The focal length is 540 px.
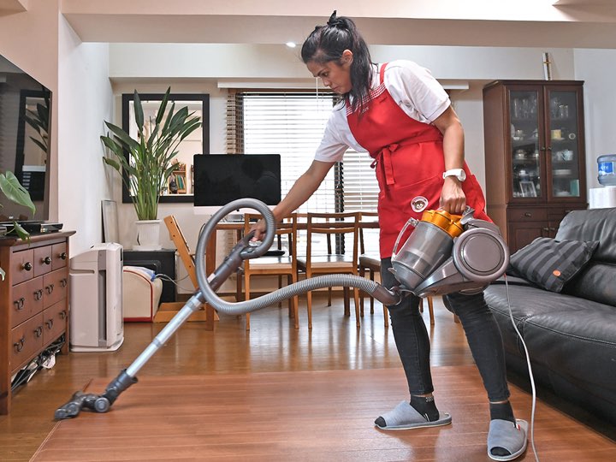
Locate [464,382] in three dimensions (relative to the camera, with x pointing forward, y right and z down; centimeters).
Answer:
(223, 65, 63)

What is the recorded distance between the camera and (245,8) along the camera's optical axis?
339 cm

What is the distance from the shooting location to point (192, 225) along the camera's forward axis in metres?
5.11

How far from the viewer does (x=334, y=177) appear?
536cm

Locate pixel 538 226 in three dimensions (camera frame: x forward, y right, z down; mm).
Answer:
(4977, 2134, -44)

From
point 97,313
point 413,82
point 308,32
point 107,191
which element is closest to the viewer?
point 413,82

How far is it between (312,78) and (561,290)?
3.38 meters

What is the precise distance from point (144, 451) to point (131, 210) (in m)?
3.74

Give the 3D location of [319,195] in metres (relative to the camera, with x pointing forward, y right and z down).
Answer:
(5.31, 0.11, -0.35)

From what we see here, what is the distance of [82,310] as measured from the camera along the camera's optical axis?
3.04 m

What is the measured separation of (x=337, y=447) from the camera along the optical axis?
162 cm

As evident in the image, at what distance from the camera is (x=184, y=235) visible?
16.7 ft

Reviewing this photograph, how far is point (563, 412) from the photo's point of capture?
1.91 metres

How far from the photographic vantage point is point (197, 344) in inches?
125

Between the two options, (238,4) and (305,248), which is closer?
(238,4)

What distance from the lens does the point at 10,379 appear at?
6.77 ft

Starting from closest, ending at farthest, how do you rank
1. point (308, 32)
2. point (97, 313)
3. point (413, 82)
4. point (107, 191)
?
point (413, 82) → point (97, 313) → point (308, 32) → point (107, 191)

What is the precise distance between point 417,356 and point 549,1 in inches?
115

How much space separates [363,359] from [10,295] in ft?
5.35

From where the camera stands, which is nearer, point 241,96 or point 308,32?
point 308,32

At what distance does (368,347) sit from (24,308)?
1.74 meters

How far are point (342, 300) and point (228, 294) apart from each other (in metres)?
1.06

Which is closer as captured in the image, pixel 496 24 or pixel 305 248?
pixel 496 24
